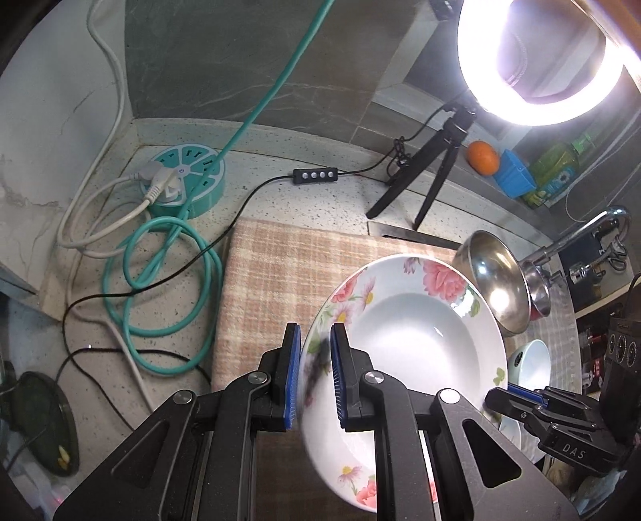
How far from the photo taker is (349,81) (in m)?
0.254

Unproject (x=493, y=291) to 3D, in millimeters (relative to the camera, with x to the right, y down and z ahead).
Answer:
(259, 37, 292)

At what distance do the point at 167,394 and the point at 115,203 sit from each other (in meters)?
0.254

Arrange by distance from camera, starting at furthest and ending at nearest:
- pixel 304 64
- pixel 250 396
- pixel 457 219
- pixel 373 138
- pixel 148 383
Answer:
pixel 457 219 > pixel 373 138 > pixel 304 64 > pixel 148 383 > pixel 250 396

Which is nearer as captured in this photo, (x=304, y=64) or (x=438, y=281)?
(x=438, y=281)

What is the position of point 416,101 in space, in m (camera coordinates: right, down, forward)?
(0.194, -0.319, 0.369)

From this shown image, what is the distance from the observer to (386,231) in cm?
35.4

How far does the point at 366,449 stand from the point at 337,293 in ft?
0.330

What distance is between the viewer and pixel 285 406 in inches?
2.74

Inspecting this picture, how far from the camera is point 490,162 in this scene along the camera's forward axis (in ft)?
1.171

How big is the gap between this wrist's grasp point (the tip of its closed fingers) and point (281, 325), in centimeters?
9.7

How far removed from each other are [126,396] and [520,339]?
0.573 m

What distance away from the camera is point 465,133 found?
224 millimetres

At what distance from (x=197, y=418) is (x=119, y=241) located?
0.276 meters

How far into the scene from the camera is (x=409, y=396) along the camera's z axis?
67 mm

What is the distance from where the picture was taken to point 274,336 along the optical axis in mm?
214

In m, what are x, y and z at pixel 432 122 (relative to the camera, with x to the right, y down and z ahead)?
(0.237, -0.295, 0.401)

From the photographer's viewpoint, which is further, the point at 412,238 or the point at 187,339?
the point at 412,238

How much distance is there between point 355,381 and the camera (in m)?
0.077

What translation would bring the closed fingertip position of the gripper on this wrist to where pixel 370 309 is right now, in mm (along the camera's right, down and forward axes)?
(35, -7, 23)

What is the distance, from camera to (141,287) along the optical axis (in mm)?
198

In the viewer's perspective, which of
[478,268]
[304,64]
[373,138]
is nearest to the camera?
[304,64]

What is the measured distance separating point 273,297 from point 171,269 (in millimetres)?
123

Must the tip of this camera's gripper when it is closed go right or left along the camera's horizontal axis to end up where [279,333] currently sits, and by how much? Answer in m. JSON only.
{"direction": "left", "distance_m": 0.033}

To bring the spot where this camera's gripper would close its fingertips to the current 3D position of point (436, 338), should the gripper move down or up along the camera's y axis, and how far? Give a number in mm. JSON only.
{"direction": "down", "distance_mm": 21}

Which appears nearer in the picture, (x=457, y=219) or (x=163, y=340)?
(x=163, y=340)

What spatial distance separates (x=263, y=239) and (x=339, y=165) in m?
0.202
